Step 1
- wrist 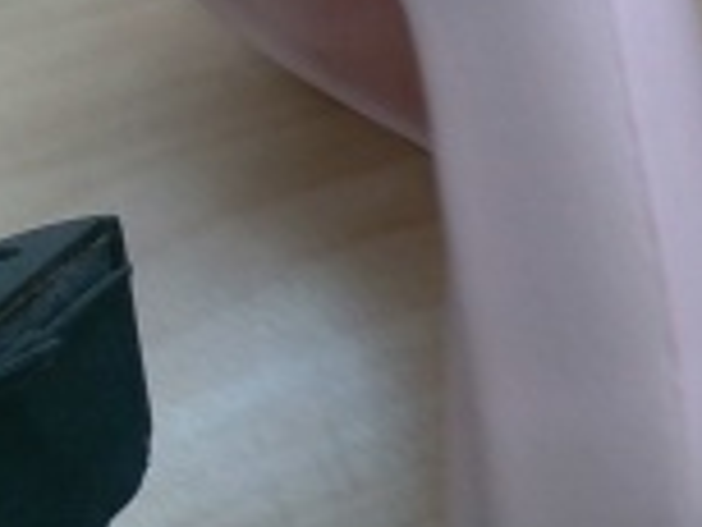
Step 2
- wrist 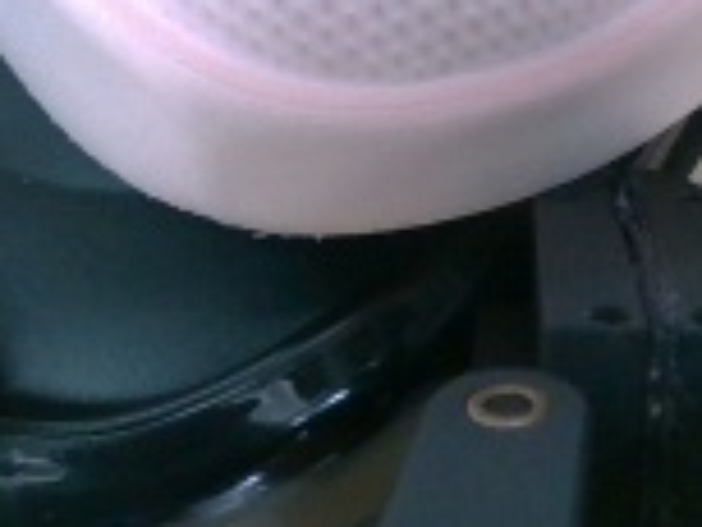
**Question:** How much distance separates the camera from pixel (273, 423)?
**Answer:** 4.0 in

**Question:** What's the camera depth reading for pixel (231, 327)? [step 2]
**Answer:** 4.3 in

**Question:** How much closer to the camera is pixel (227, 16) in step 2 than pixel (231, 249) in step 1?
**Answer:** 4.2 in

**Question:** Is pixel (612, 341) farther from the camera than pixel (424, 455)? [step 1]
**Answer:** no

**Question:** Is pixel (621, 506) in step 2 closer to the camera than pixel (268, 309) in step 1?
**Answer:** yes

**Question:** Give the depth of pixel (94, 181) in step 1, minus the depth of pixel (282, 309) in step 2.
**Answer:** 3.2 in

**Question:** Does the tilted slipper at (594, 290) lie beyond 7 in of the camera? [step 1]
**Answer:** no

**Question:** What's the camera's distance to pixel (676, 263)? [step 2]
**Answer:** 3.6 in

